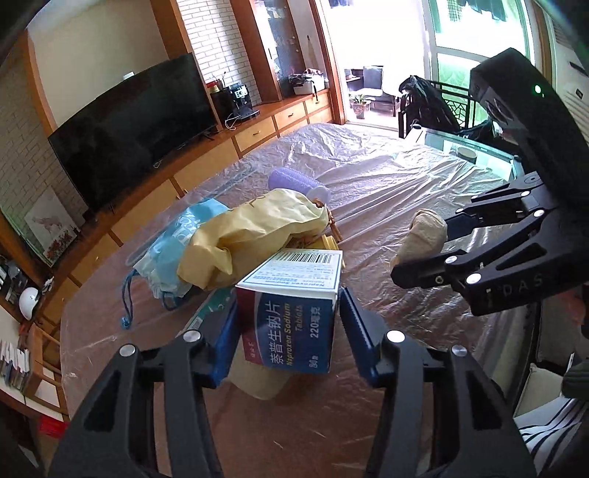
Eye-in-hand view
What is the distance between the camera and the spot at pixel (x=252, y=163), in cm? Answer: approx. 37.6 centimeters
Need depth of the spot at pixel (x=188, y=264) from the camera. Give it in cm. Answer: approx. 14.9 centimeters
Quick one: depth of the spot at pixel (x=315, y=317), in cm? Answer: approx. 9.5 centimeters
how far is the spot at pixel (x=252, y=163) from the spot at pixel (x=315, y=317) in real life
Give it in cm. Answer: approx. 33.7 centimeters
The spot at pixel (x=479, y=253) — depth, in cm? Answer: approx. 8.8 centimeters
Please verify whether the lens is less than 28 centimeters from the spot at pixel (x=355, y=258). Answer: yes
